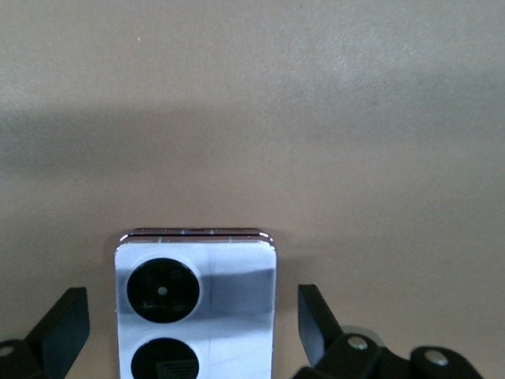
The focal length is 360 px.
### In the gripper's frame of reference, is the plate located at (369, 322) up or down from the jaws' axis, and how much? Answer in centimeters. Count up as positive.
Plate not visible

